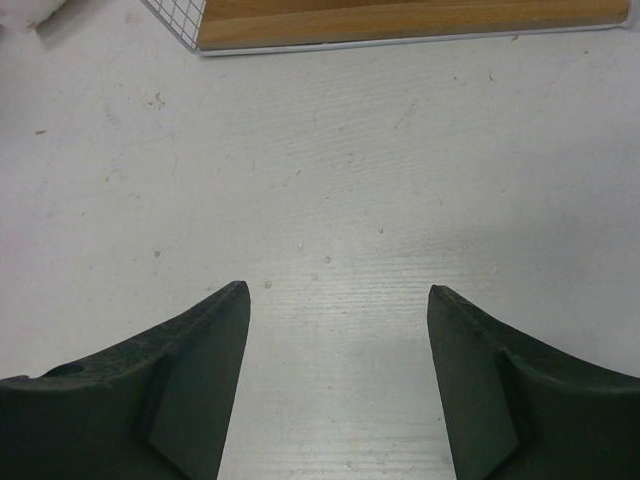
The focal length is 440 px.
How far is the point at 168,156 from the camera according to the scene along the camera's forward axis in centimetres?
33.7

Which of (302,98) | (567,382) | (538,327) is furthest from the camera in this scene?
(302,98)

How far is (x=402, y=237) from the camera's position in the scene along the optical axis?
0.258 meters

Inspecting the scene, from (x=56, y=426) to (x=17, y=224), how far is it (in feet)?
1.309

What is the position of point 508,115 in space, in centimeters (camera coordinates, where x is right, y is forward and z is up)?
(11.2, 25.1, 7.4)

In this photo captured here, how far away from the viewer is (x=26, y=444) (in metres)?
0.052

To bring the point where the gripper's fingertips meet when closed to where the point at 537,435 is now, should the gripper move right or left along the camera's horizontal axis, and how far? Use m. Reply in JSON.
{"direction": "right", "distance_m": 0.028}

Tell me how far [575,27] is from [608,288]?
0.155 metres

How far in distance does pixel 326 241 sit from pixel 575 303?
0.144 metres

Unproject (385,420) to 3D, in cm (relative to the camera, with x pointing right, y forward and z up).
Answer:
(3.6, 23.8, -10.0)

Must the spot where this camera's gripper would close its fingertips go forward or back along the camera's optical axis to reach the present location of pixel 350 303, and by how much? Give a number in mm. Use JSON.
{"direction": "forward", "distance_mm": 111}

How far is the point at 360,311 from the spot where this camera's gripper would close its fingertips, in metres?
0.112

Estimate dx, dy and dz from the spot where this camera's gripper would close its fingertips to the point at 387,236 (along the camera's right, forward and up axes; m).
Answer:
(0.035, 0.112, 0.020)

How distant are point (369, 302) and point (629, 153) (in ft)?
0.540

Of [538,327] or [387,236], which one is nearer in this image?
[538,327]

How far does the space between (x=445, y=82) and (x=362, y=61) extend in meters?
0.061

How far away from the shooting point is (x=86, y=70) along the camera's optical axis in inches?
15.51

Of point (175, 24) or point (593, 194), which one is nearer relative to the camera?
point (593, 194)

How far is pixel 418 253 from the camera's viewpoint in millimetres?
252

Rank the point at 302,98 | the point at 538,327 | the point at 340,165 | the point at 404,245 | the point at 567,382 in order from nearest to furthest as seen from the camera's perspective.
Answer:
the point at 567,382
the point at 538,327
the point at 404,245
the point at 340,165
the point at 302,98

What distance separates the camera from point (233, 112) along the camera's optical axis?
32.4 cm

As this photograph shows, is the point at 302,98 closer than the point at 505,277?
No

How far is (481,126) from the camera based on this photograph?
25.5 centimetres

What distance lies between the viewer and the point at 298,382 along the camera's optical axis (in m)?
0.260

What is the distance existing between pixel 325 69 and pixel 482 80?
0.108 m

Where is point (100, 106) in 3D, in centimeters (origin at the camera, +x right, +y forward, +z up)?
(-18.6, 37.7, 11.3)

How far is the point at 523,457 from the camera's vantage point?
0.229 feet
